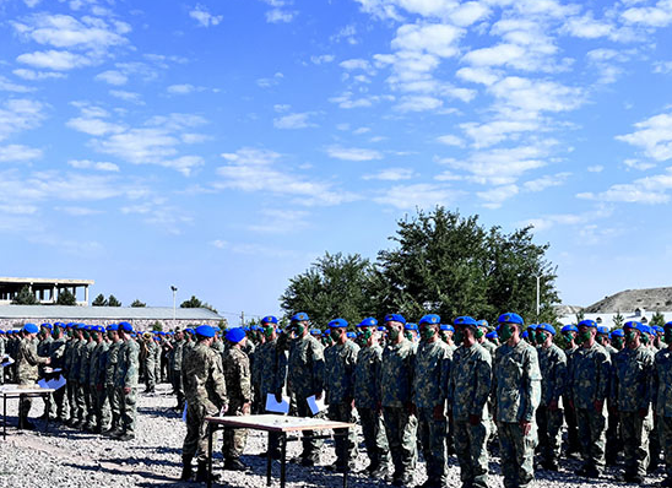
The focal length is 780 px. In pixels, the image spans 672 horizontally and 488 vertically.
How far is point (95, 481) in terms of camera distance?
34.4ft

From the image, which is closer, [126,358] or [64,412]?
[126,358]

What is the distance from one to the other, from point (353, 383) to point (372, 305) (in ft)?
58.8

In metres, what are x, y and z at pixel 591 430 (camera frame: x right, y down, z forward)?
(3.88, 2.84, 11.40)

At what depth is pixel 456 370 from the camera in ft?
31.2

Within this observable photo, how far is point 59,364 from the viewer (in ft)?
56.6

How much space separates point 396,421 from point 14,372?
33.7 ft

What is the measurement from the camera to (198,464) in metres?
10.6

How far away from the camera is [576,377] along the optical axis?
11798 mm

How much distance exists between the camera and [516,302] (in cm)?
2916

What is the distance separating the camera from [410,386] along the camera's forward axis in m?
10.4

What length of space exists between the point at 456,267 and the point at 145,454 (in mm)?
16456

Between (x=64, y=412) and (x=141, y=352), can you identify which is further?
(x=141, y=352)

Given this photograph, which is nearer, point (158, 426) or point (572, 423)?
point (572, 423)

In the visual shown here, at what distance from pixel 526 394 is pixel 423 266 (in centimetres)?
1924

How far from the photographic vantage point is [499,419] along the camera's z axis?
9009 millimetres

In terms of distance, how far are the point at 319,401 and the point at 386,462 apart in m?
1.36

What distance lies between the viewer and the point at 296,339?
40.4ft

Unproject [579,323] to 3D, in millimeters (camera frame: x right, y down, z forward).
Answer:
(3988, 1300, 12392)

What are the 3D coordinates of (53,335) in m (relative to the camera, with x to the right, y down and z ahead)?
(-7.87, 2.59, 22.47)

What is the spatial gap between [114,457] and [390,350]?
512cm

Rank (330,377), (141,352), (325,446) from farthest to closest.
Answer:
(141,352) > (325,446) > (330,377)

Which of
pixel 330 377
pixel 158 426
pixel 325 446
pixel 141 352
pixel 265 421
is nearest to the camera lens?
pixel 265 421
